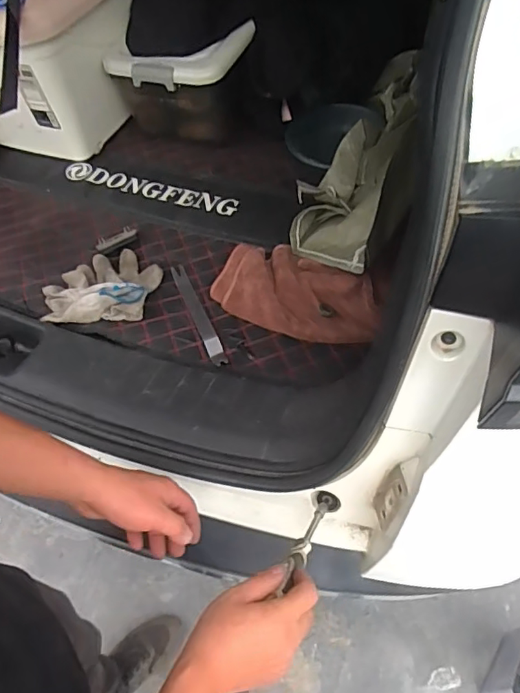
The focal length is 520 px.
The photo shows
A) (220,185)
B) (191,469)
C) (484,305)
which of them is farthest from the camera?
(220,185)

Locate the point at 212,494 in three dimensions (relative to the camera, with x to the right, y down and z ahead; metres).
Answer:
(-0.060, 0.187, 0.655)

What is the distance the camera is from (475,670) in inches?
43.87

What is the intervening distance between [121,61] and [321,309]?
0.606 metres

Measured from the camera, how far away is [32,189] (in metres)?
1.046

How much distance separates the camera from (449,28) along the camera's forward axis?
359mm

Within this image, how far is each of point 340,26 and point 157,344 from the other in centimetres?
70.7

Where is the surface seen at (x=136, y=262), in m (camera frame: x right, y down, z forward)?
(-0.213, -0.144, 0.892)

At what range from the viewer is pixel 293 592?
457 millimetres

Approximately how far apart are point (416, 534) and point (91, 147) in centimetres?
94.2

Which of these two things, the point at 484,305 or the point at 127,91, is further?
the point at 127,91

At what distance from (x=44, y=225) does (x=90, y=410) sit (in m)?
0.470

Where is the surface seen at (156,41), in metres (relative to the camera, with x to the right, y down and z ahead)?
(-0.193, -0.571, 0.970)

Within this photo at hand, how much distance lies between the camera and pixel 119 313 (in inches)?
31.68

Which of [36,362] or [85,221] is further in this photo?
[85,221]

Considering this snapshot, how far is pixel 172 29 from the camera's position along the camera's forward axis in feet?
3.168

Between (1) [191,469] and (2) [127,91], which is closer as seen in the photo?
(1) [191,469]

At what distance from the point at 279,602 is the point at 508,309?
0.310 metres

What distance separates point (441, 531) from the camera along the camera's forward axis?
604mm

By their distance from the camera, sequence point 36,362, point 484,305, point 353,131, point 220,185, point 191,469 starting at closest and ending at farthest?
point 484,305
point 191,469
point 36,362
point 353,131
point 220,185

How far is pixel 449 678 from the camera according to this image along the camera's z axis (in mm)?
1103

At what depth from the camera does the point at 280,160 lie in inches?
40.54

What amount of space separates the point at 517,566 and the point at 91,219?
2.897 feet
